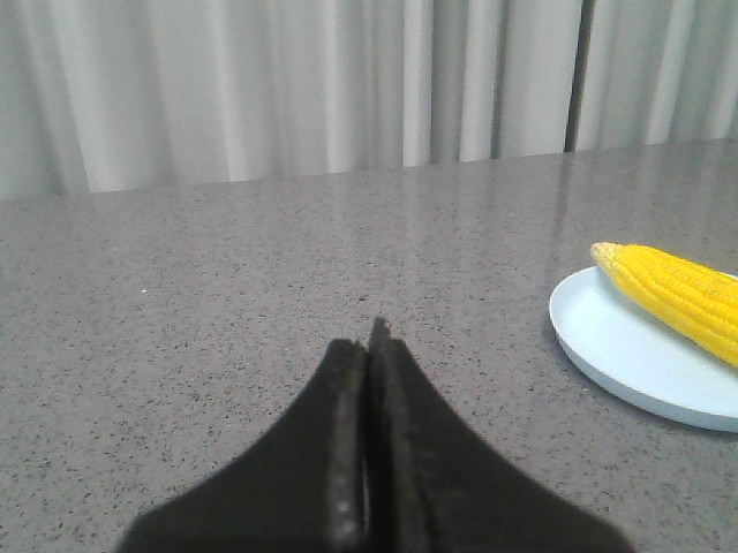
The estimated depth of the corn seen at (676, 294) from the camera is 39.1 centimeters.
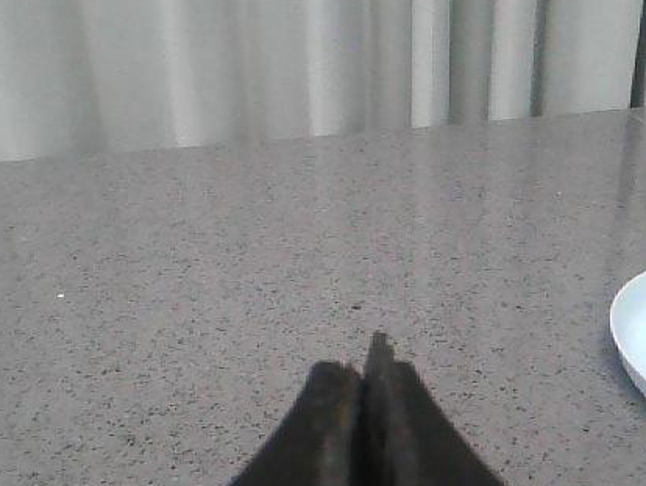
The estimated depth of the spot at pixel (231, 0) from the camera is 72.7 centimeters.
